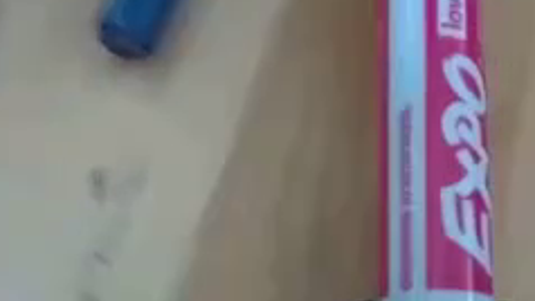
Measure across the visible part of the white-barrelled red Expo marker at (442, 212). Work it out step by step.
True size ~ 1.4 cm
Edge pixels: (384, 212), (492, 212)
Apparent size = 492 - 384 = 108 px
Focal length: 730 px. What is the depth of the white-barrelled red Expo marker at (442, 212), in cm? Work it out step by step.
Depth = focal length * true size / apparent size = 730 * 1.4 / 108 = 9.5 cm
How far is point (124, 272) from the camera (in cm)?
10.5
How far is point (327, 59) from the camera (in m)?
0.122
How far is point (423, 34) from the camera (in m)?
0.102
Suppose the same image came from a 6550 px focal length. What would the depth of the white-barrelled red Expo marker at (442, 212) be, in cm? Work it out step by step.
Depth = focal length * true size / apparent size = 6550 * 1.4 / 108 = 84.9 cm
